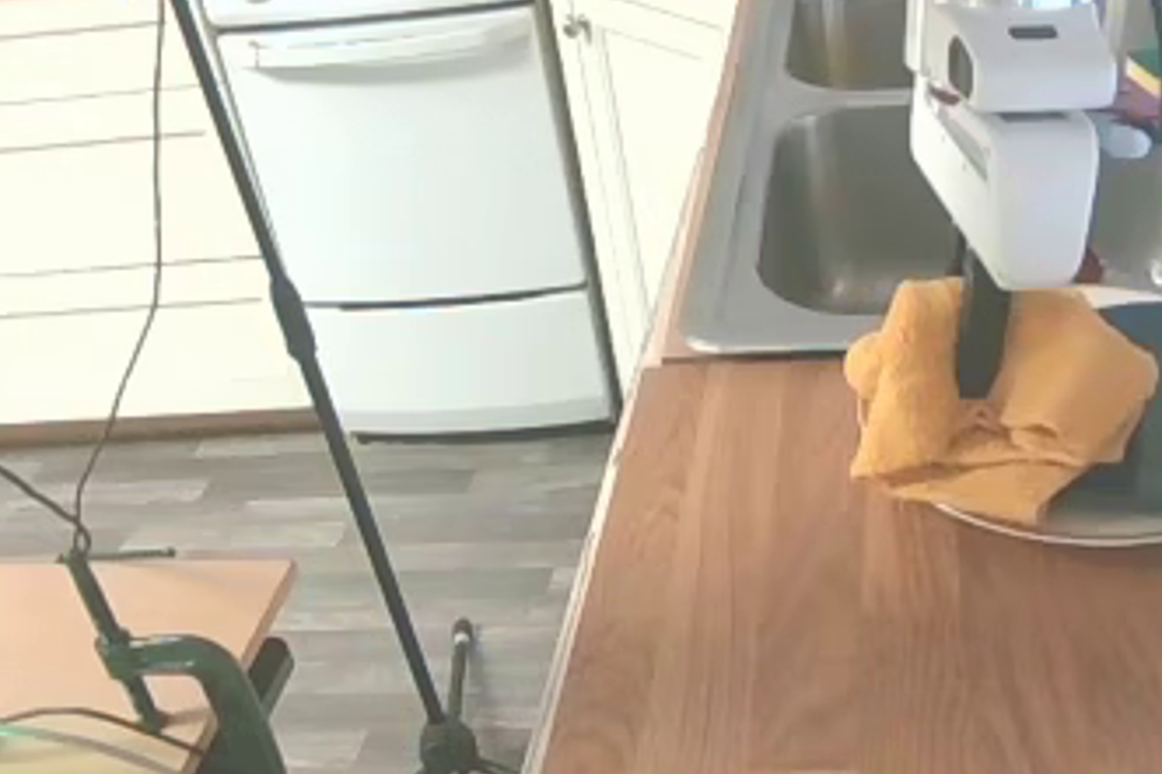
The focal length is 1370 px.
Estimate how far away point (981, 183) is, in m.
0.64
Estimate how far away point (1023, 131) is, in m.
0.60
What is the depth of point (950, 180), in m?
0.70
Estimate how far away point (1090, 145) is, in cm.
59.7
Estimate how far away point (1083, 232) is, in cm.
60.6
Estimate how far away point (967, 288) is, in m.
0.70
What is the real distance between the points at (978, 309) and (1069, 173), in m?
0.13
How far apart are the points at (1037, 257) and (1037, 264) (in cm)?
0.3
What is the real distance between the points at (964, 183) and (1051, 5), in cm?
9.8
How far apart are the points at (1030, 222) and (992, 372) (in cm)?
14.9
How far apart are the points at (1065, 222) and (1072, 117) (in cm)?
4.6
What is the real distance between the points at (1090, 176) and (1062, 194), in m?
0.01
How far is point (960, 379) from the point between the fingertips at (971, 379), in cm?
1.5
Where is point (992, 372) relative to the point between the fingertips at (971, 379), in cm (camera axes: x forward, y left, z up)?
-1.4, -0.9, 0.4
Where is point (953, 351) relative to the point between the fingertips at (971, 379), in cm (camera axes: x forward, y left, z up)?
-0.6, 1.0, 1.5
